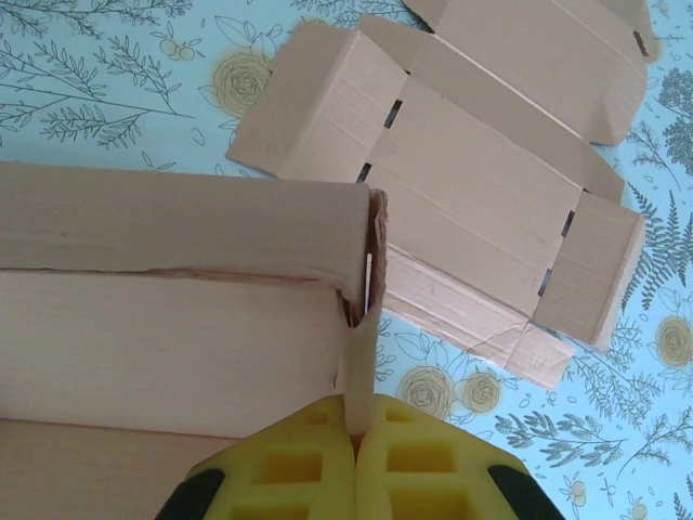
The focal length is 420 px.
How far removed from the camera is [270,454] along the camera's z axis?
0.229ft

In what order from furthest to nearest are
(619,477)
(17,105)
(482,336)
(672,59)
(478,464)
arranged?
(672,59), (619,477), (482,336), (17,105), (478,464)

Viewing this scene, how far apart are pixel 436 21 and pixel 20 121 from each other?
9.91 inches

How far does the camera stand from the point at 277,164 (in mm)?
229

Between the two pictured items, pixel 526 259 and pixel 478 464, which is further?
pixel 526 259

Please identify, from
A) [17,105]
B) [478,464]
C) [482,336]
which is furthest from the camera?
[482,336]

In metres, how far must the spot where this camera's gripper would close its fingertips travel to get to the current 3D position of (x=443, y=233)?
0.188

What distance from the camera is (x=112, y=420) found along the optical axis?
157mm

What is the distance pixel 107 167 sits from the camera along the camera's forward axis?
0.233m

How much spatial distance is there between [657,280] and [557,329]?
118 mm

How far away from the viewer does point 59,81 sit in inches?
8.85

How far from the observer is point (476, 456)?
2.58 inches

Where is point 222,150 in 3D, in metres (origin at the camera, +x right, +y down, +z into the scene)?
(-0.074, -0.064, 0.246)

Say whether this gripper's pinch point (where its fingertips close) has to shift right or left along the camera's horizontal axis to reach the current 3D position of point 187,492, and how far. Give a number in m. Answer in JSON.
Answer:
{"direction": "left", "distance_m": 0.024}

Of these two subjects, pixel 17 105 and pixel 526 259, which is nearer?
pixel 17 105

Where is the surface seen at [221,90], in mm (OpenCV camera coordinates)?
(-76, -100, 248)

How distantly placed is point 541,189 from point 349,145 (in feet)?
0.453

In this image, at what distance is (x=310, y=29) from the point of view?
25.3 centimetres

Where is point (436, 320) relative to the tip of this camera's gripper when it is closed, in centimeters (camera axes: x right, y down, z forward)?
(5.4, 0.3, 17.7)

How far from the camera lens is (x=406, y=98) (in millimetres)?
260

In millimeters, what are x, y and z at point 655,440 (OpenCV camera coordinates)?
(231, 136, 315)

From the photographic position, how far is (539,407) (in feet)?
0.951

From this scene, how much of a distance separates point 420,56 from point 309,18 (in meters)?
0.075

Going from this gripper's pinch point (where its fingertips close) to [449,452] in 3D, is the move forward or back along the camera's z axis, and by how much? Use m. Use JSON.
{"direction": "back", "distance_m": 0.025}

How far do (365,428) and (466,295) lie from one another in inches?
8.17

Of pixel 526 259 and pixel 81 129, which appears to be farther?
pixel 526 259

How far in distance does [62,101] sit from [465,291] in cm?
25.5
